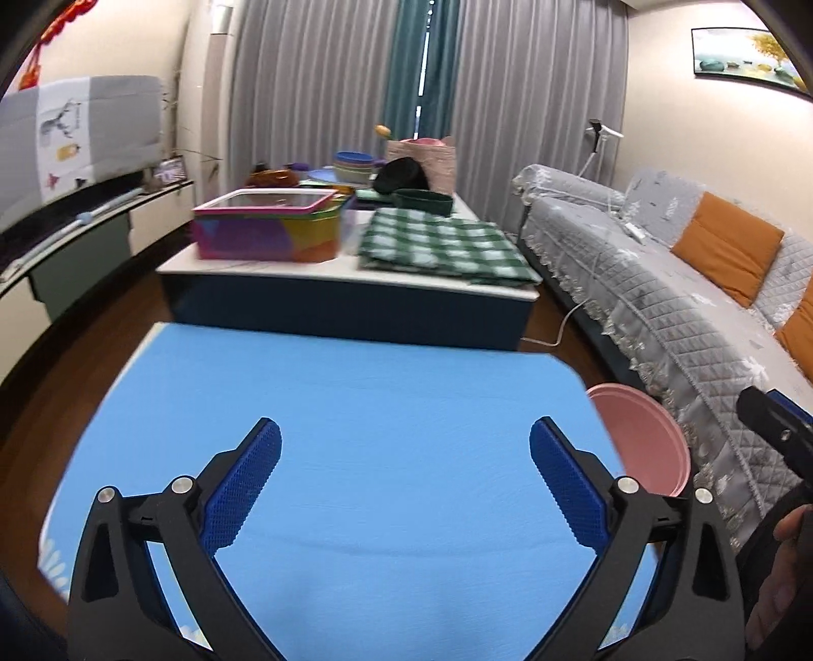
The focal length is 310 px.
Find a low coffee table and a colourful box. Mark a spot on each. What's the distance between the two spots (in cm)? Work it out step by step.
Low coffee table: at (350, 284), depth ~ 39.4 cm
Colourful box: at (270, 230), depth ~ 38.4 cm
Offset across the image ~ 13.9 cm
Depth offset = 39.4 - 38.4 = 1.0 cm
Total distance = sqrt(offset across the image**2 + depth offset**2) = sqrt(13.9**2 + 1.0**2) = 13.9 cm
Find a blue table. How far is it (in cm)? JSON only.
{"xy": [356, 408], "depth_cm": 34.6}
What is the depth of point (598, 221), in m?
1.144
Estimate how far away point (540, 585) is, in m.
0.187
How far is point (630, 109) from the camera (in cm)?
140.8
